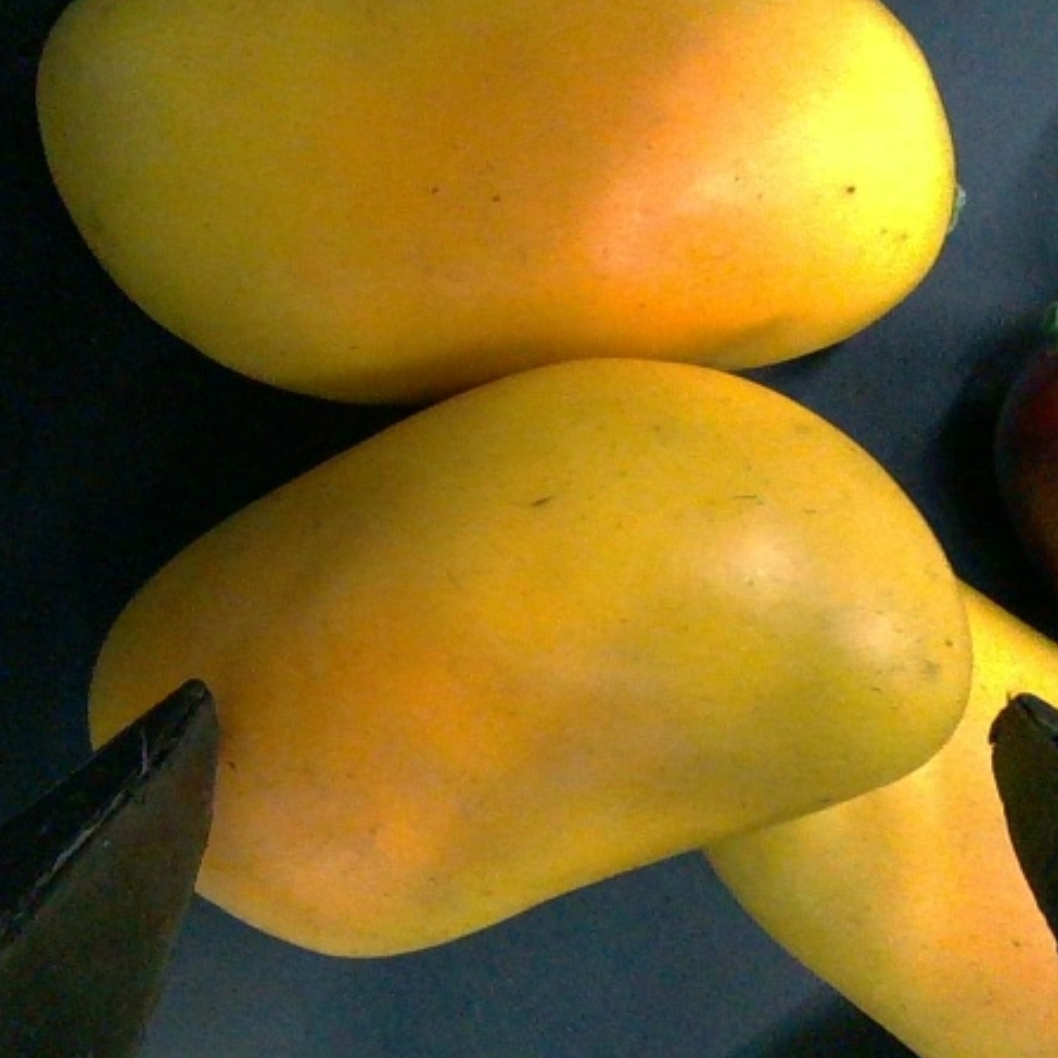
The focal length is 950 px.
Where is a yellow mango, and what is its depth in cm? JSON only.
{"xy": [397, 167], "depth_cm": 10.1}
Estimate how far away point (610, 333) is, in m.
0.109
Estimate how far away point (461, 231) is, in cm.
10.2
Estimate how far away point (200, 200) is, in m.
0.104
